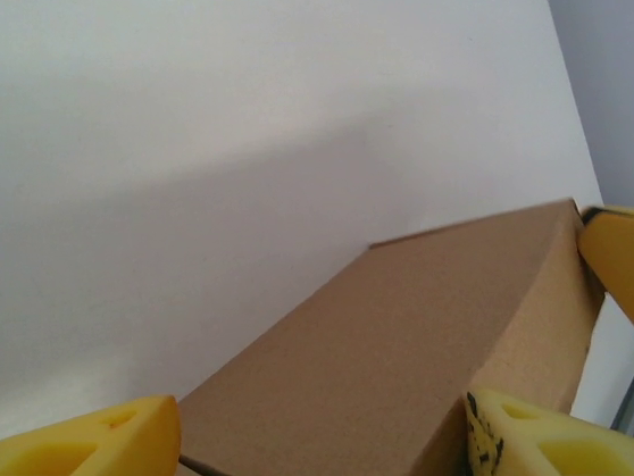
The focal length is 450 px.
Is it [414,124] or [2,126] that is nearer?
[2,126]

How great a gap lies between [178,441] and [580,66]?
0.608 metres

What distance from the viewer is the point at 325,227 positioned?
21.8 cm

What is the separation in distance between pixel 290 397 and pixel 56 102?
0.396ft

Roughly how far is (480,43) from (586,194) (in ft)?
0.748

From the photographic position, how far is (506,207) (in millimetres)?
353

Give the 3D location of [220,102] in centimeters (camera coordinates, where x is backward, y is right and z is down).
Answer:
(-19.0, -4.1, -5.7)

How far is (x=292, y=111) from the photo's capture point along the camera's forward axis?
0.712 feet

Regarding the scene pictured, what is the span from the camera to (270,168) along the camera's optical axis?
201 millimetres

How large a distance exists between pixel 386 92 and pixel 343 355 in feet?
0.622

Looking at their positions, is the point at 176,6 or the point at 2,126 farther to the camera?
the point at 176,6

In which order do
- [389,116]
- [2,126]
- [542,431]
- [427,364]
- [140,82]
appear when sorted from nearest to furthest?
[542,431] < [427,364] < [2,126] < [140,82] < [389,116]

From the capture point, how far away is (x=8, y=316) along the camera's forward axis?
4.98 inches

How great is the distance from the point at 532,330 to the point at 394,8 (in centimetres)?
24.6

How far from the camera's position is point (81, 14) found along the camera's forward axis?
0.514ft

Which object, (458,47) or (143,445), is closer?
(143,445)

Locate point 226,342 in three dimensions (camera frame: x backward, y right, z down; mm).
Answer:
(-172, -35, 41)

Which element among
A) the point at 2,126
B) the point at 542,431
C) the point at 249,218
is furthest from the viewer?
the point at 249,218

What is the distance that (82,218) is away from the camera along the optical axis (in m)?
0.145

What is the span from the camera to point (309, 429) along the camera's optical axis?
10.1cm

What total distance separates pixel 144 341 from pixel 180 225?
0.044 metres

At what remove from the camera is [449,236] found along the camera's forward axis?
0.629 ft

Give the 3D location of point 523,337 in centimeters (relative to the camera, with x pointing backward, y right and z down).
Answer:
(-11.5, 5.4, 2.6)
